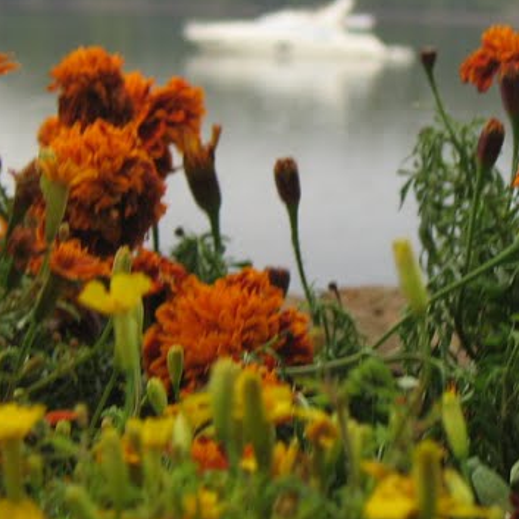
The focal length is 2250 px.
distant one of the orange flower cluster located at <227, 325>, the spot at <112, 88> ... the spot at <112, 88>
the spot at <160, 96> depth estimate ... 92.9 cm
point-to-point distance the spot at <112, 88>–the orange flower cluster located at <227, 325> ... 20.5 cm
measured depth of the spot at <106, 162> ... 85.1 cm
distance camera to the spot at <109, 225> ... 86.0 cm
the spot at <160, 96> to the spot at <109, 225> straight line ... 8.7 cm
